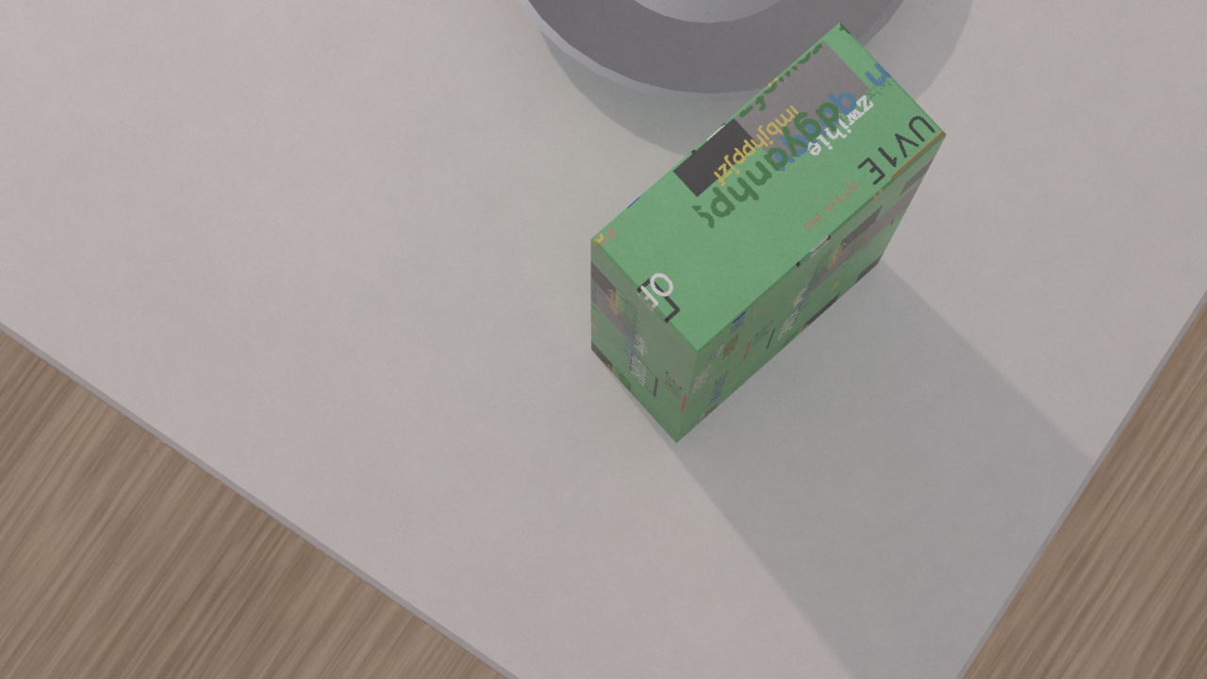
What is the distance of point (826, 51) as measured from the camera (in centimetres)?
65.3

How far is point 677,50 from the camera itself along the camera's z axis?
81.0 cm

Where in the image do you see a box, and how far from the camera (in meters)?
[757,231], 0.644 meters

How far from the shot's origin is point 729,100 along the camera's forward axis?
0.795 meters

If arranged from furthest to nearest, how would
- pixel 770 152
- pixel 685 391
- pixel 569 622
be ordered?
pixel 569 622, pixel 685 391, pixel 770 152

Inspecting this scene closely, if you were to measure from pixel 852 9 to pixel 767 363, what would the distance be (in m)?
0.119

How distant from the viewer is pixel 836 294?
0.789 meters

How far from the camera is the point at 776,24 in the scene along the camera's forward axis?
815 millimetres

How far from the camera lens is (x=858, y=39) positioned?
799 mm

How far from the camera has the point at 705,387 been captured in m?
0.720

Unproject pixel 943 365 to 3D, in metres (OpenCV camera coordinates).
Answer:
(0.110, 0.008, 0.803)

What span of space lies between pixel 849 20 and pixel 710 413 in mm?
136

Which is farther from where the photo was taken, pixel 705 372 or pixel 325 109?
pixel 325 109

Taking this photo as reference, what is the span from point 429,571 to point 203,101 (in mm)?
174

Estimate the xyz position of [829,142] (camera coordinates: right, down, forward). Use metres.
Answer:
(0.059, -0.052, 0.649)

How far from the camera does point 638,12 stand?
0.818 m

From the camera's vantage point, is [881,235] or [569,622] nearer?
[881,235]

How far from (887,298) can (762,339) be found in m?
0.092
